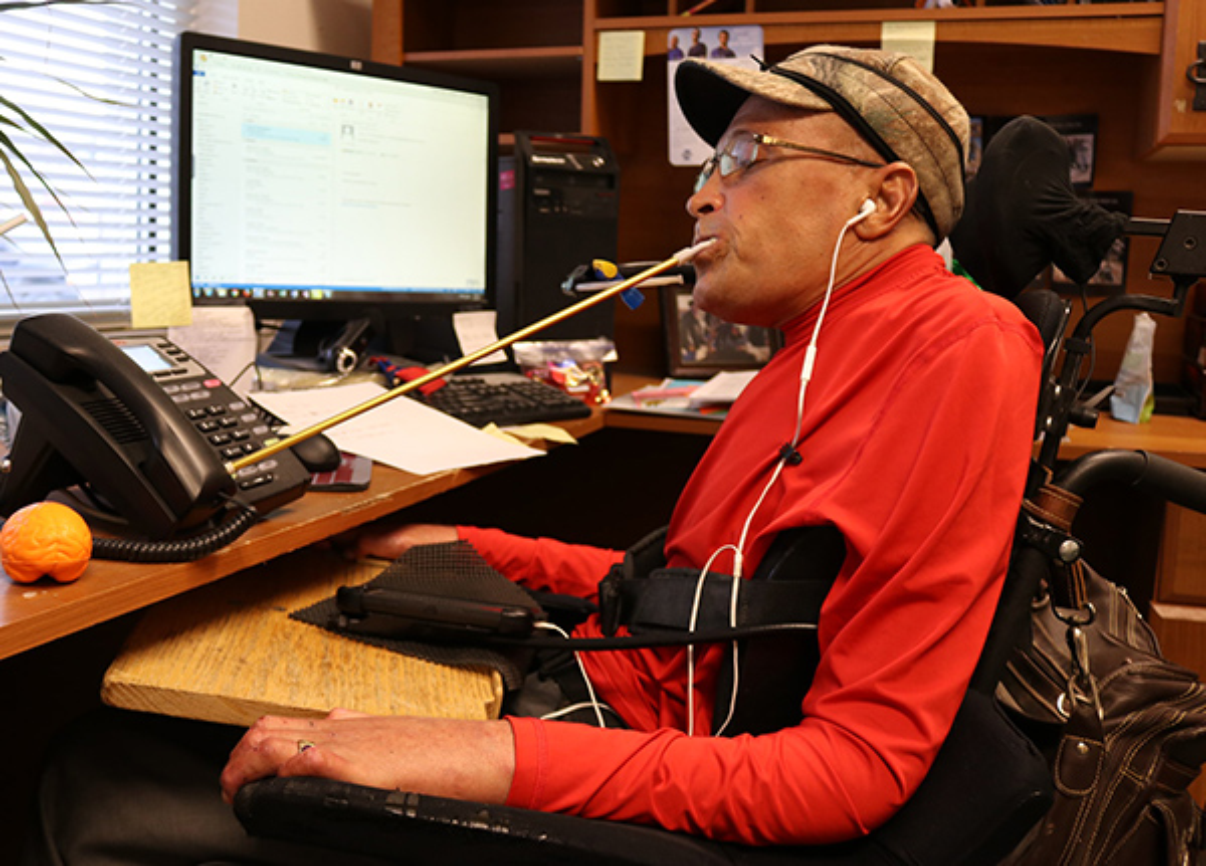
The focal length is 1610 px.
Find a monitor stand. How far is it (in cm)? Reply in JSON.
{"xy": [366, 340], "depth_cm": 206.1}
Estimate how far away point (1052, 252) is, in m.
1.47
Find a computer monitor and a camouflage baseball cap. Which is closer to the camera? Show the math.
Computer monitor: pixel (334, 185), depth ≈ 200.4 cm
Camouflage baseball cap: pixel (859, 101), depth ≈ 147.2 cm
Compare the depths: 147.2 < 200.4
Closer to the camera: camouflage baseball cap
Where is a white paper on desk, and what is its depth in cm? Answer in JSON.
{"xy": [394, 428], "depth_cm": 177.7}
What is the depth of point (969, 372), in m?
1.34
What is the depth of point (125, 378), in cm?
137.5
